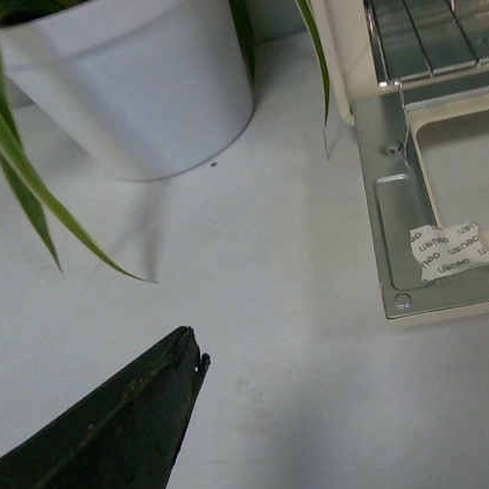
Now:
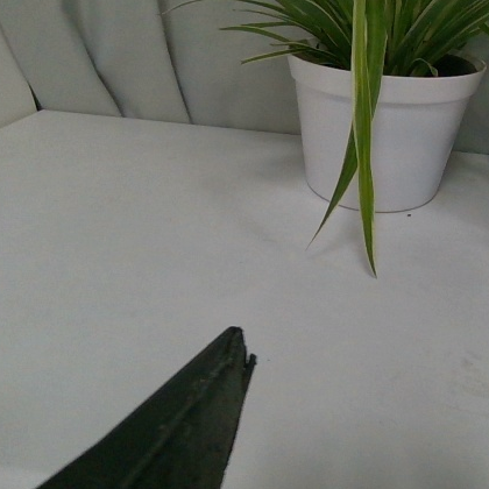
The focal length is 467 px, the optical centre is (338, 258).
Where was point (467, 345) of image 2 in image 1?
[248, 353]
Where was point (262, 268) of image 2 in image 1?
[28, 313]
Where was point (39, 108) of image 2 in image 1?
out of view
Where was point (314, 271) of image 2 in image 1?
[87, 297]
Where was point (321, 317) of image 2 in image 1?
[83, 367]
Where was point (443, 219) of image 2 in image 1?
[254, 155]
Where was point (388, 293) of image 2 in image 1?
[167, 302]
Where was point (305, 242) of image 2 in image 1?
[84, 254]
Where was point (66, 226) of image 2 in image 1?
out of view
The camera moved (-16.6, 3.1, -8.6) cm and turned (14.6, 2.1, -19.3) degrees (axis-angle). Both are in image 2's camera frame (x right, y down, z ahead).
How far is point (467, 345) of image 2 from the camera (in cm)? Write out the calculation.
Match in image 1: (248, 353)
Lens distortion: small
With the camera's turn undone = (248, 353) rotated by (-14.6, -2.1, 19.3) degrees = (172, 443)
Disparity in x = 172 - 467 = -295 px
Pixels from centre = 172 - 338 = -166 px
Depth = (focal length · move right - pixels from centre · move ahead) / disparity = (467 · (-16.6) - (-166) · (-8.6)) / (-295) = (-7752.2 - 1427.6) / (-295) = -9179.8 / (-295) = 31.1 cm
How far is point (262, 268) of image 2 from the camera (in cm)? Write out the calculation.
Match in image 1: (28, 313)
Lens distortion: small
With the camera's turn undone = (28, 313) rotated by (-14.6, -2.1, 19.3) degrees = (-30, 322)
Disparity in x = -30 - 262 = -292 px
Pixels from centre = -30 - 338 = -368 px
Depth = (focal length · move right - pixels from centre · move ahead) / disparity = (467 · (-16.6) - (-368) · (-8.6)) / (-292) = (-7752.2 - 3164.8) / (-292) = -10917 / (-292) = 37.4 cm
